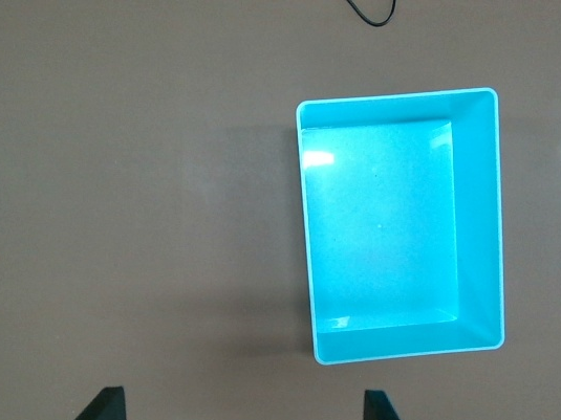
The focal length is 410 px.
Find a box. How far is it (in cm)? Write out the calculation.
Pixel: (477, 224)
Edges: (395, 95), (415, 355)
Apparent span = √((415 - 395)² + (355 - 95)²) = 261 px
Physical span ≈ 32.6 cm
Depth = focal length × physical span / apparent span = 410 × 32.6 / 261 = 51.2 cm
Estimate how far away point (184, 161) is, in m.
0.575
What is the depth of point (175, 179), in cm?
57.7
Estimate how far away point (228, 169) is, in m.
0.578
